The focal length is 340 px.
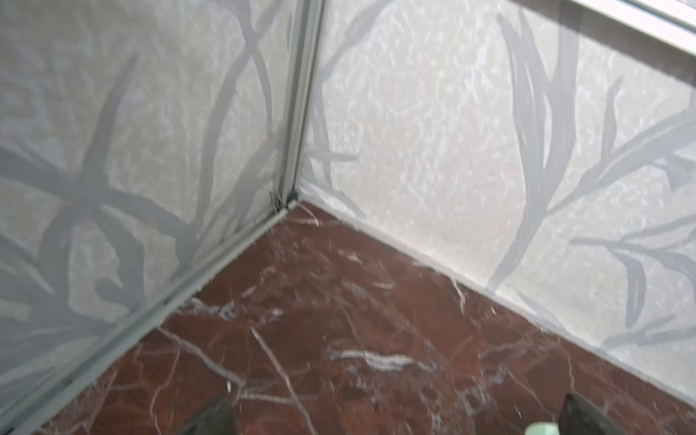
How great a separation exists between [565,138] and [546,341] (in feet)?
0.916

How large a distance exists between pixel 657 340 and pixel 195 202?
695mm

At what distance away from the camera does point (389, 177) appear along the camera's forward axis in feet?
1.773

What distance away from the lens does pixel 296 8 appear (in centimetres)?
45.7

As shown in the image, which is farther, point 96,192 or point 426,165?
point 426,165

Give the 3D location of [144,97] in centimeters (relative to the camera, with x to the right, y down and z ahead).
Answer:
(-17.8, -10.1, 33.3)

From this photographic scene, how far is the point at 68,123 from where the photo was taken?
0.948ft

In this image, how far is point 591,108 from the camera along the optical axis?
0.378m

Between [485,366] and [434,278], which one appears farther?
[434,278]

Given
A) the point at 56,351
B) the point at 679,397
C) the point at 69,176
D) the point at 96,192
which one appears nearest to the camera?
the point at 69,176

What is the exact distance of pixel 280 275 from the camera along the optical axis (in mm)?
455

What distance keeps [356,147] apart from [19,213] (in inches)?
14.76

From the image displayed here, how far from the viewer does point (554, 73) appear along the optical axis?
38.0 cm

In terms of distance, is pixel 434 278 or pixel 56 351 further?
pixel 434 278

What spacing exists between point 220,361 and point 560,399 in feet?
1.353

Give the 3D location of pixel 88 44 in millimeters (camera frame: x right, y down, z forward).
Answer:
(-185, -117, 276)

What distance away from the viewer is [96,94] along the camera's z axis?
0.972 ft

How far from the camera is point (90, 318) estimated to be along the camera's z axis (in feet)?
1.265

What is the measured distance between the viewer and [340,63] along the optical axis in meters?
0.493

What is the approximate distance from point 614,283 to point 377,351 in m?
0.371

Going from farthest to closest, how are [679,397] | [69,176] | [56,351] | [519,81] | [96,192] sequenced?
1. [679,397]
2. [519,81]
3. [56,351]
4. [96,192]
5. [69,176]

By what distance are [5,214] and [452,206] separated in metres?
0.471

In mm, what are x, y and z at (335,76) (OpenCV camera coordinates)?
(-15, -193, 505)
